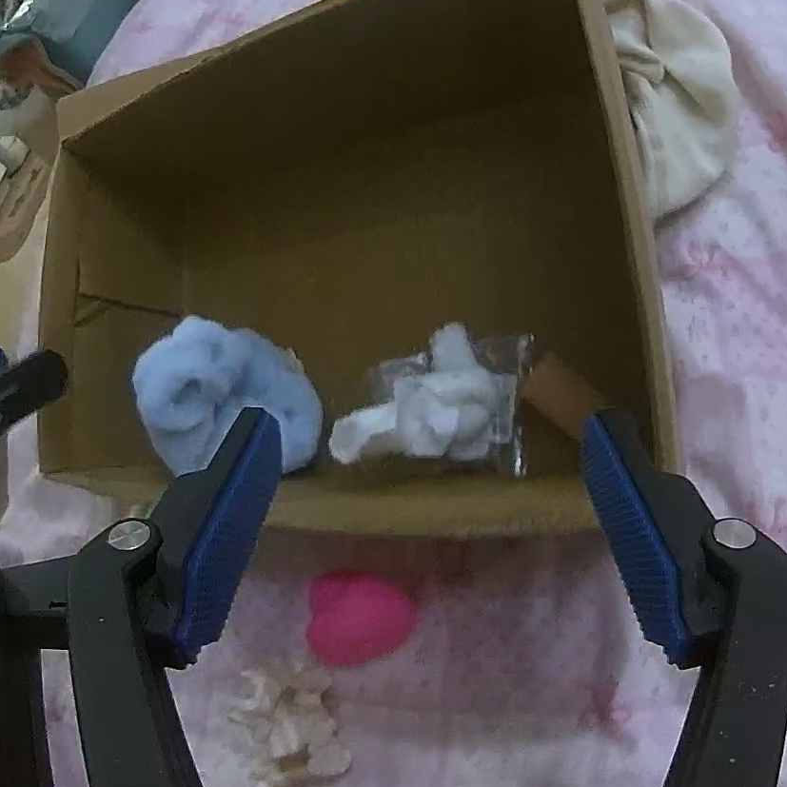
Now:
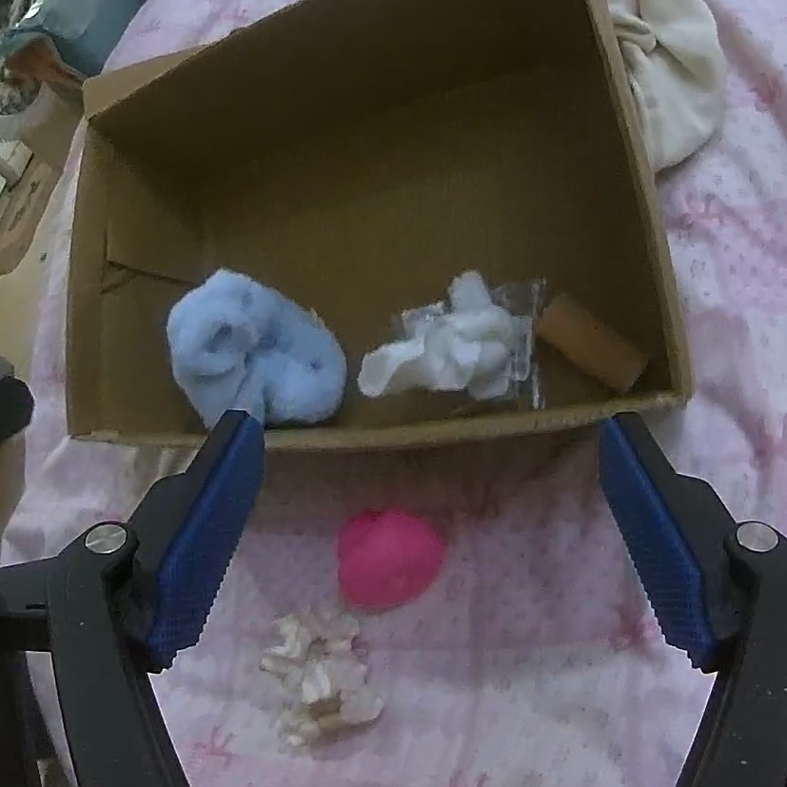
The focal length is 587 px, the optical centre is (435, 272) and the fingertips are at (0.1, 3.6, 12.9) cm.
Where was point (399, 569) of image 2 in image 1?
[369, 632]
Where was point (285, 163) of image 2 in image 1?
[269, 189]
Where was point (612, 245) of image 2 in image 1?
[606, 302]
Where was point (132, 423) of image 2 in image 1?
[104, 466]
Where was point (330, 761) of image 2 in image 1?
out of view
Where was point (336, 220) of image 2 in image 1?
[318, 255]
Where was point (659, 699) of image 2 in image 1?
[623, 782]
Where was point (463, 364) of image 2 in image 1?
[440, 432]
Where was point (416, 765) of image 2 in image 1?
out of view
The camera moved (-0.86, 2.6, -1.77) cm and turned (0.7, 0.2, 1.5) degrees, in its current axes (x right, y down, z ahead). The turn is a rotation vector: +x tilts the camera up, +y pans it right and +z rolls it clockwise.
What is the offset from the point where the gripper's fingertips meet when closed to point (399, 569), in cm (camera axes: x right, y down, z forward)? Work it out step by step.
Match in image 1: (369, 632)
Lens distortion: too large to triangulate
Estimated depth ≈ 21.0 cm
Right of the camera ≈ -1.4 cm
Down from the camera ≈ 11.7 cm
Offset = (right, down, depth) - fingertips = (-1.4, 11.7, 21.0) - (0.1, 3.6, 12.9) = (-1.5, 8.1, 8.1) cm
Would the fingertips close on that exact spot? no
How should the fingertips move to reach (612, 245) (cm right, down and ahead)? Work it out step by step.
Match in image 1: (606, 302)
Lens distortion: small
Corrected for the turn = (606, 302) rotated by (-0.7, -0.2, -1.5) degrees = (605, 305)
Shift in y = 305 - 245 = 60 px
Pixels from centre = 305 - 272 = 33 px
Depth = (focal length · move down - pixels from centre · move ahead) / shift = (587 · 2.6 - 33 · (-1.77)) / 60 = (1526.2 - (-58.41)) / 60 = 1584.61 / 60 = 26.4 cm
Right of the camera ≈ 8.2 cm
Down from the camera ≈ -1.2 cm
Offset = (right, down, depth) - fingertips = (8.2, -1.2, 26.4) - (0.1, 3.6, 12.9) = (8.1, -4.8, 13.5) cm
Would the fingertips close on that exact spot? no
